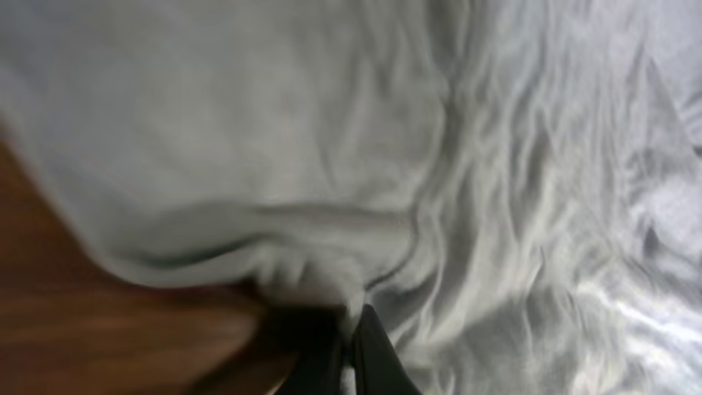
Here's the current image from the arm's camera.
> Which direction, left or right, aligns the end effector with the grey garment at pixel x=415, y=157? Tell me briefly.
Right, judging by the image.
> How far from the camera would you say the grey garment at pixel x=415, y=157 is, in cm? Roughly is fine. Answer in a sentence.
Its depth is about 12 cm.
> Compute the up-down displacement of the grey garment at pixel x=415, y=157 from the gripper's pointing axis in the gripper's own frame. [cm] Roughly is fine. Answer in a sentence.
Go 3 cm up.
